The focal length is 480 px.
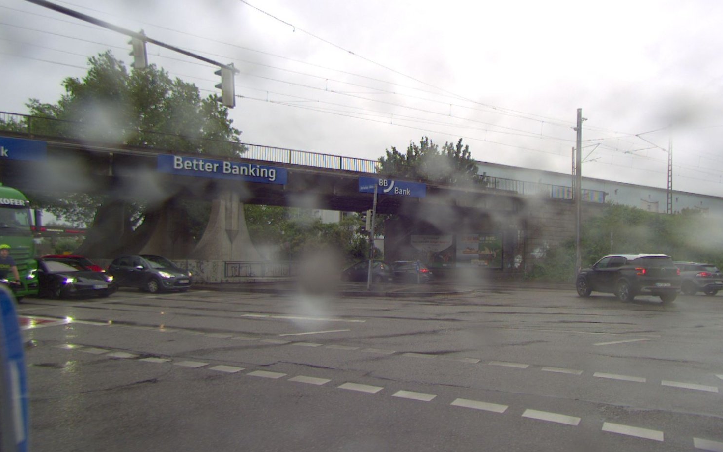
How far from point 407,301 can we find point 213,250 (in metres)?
14.0

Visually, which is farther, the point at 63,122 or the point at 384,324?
the point at 63,122

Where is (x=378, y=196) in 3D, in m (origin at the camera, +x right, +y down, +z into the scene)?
(1.35, -2.07, 36.22)

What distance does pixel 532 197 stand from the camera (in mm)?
37148

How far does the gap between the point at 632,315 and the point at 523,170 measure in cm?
6514

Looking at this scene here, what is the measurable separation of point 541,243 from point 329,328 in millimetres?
31180

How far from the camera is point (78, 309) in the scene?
43.0 ft

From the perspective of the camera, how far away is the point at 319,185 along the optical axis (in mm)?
29864

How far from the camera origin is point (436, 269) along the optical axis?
31363 mm

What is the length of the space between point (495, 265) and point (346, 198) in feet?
41.2

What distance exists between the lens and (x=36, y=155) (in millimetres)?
22195

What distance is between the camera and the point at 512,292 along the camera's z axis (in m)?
18.9

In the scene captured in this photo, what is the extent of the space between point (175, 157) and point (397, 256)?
820 inches

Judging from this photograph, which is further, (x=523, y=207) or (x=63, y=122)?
(x=63, y=122)

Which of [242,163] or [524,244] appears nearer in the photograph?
[242,163]

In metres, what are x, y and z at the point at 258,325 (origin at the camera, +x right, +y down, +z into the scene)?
(-2.19, 2.06, 10.35)

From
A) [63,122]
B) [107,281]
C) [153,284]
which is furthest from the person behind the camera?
[63,122]

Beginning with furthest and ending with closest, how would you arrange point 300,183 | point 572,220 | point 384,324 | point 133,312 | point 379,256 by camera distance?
1. point 379,256
2. point 572,220
3. point 300,183
4. point 133,312
5. point 384,324

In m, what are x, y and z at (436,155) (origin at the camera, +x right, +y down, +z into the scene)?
(8.96, -8.09, 57.70)

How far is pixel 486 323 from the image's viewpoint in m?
10.6

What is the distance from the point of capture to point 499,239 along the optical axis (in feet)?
120

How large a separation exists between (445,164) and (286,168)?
2937cm

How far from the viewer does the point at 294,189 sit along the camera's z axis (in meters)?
32.9
